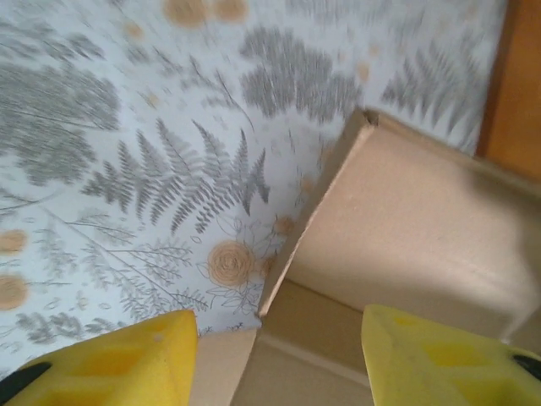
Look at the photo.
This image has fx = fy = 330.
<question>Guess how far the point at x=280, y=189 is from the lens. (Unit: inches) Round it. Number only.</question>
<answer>12</answer>
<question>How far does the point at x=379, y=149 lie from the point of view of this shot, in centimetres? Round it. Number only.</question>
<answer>23</answer>
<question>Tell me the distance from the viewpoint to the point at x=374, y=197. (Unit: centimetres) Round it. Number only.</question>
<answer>25</answer>
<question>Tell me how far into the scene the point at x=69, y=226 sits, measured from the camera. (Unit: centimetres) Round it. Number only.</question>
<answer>27</answer>
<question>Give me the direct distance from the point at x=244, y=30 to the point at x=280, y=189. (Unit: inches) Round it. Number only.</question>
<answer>6</answer>
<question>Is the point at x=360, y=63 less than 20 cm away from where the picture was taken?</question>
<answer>No</answer>
